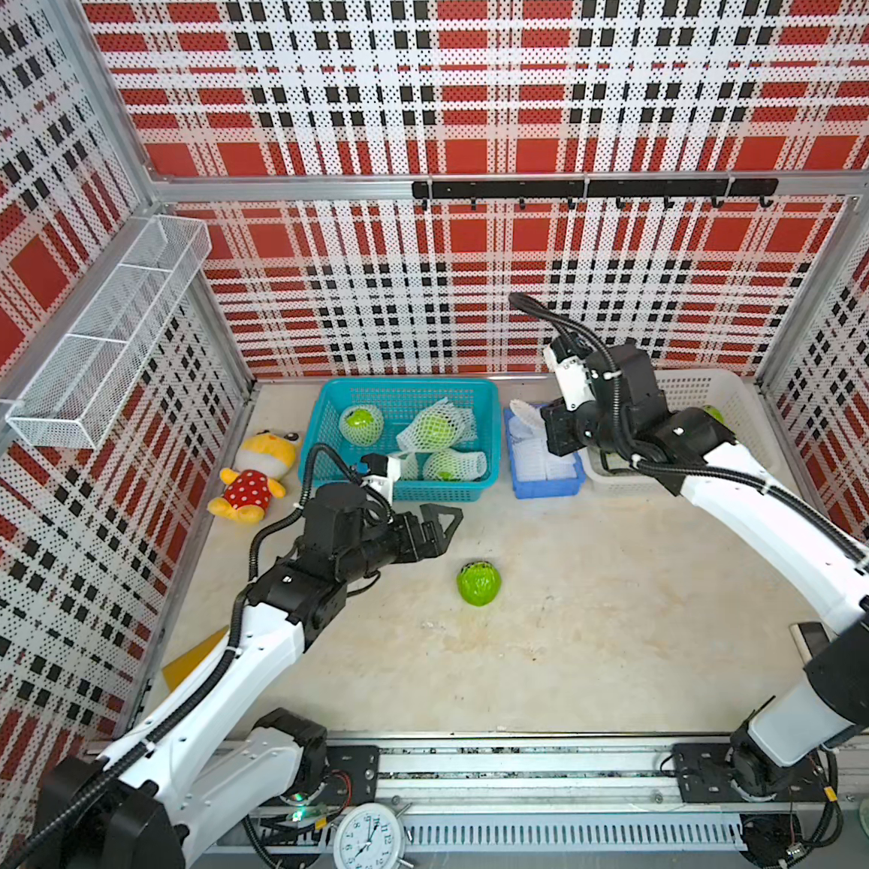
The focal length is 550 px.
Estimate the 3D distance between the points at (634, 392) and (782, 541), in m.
0.196
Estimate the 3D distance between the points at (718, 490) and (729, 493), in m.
0.010
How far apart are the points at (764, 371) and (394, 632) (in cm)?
96.6
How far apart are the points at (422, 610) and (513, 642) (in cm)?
15.7
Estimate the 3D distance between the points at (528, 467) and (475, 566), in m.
0.232
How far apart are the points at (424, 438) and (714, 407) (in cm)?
57.3
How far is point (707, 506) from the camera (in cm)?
53.4
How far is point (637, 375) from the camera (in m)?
0.574
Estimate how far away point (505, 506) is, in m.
1.029
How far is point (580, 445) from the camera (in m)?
0.690
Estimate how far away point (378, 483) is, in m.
0.724
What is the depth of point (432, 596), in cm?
91.7
